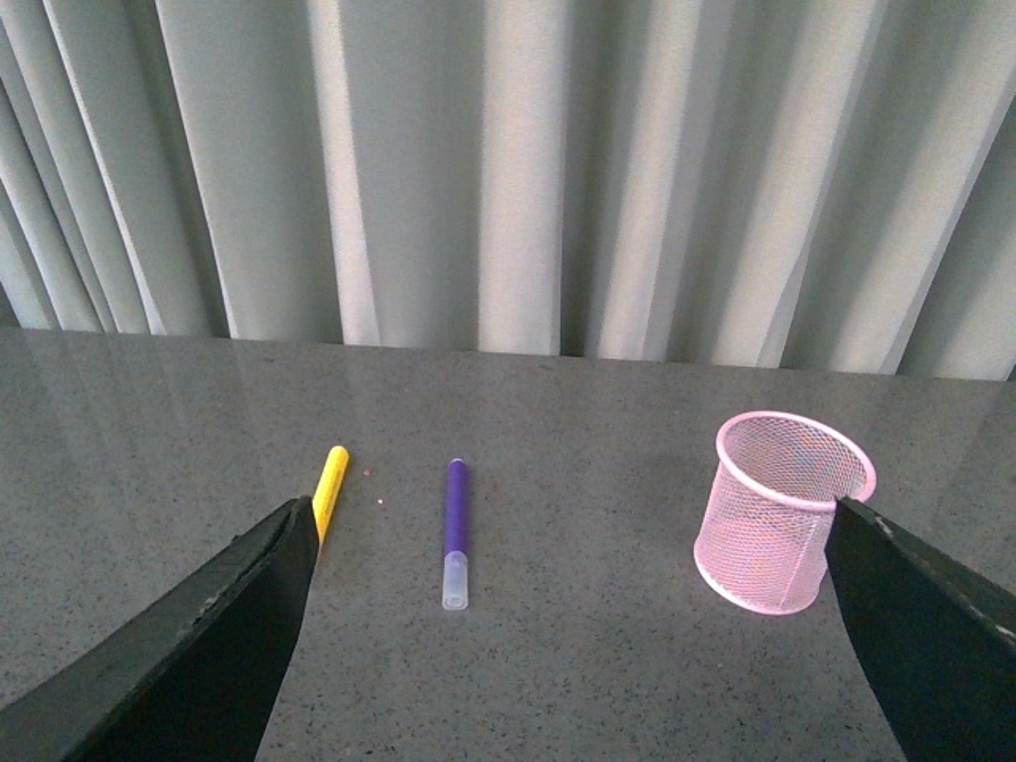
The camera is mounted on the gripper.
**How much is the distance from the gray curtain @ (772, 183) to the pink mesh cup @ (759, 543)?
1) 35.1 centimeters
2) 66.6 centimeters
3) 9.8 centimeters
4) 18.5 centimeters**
1

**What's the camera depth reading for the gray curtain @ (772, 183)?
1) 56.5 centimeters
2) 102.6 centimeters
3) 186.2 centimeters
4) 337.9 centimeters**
1

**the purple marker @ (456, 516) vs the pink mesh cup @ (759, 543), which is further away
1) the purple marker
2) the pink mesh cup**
1

